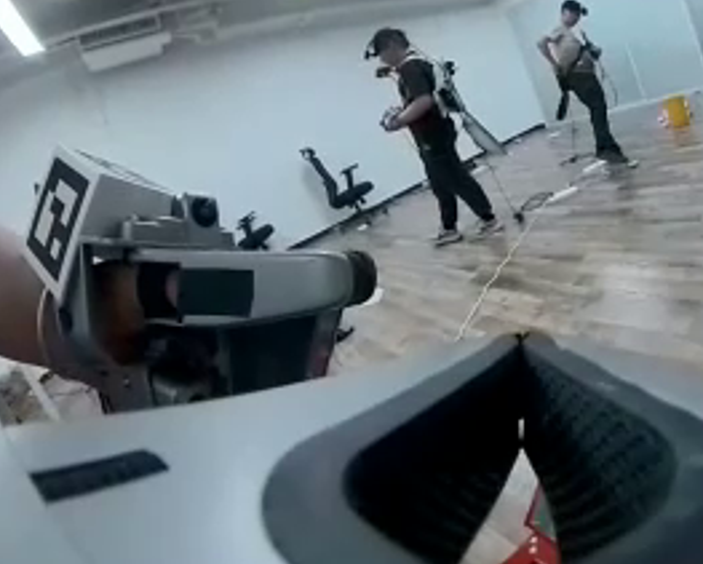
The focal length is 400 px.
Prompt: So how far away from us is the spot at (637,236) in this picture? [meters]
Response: 1.669 meters

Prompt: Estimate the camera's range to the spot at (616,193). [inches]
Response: 87.6 inches

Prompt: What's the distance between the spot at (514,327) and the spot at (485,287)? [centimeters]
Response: 49.6 centimeters

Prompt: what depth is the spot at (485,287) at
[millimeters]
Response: 2112 millimeters

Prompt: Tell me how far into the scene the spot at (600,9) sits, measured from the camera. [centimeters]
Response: 393.3 centimeters

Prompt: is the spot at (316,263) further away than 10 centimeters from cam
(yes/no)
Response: yes

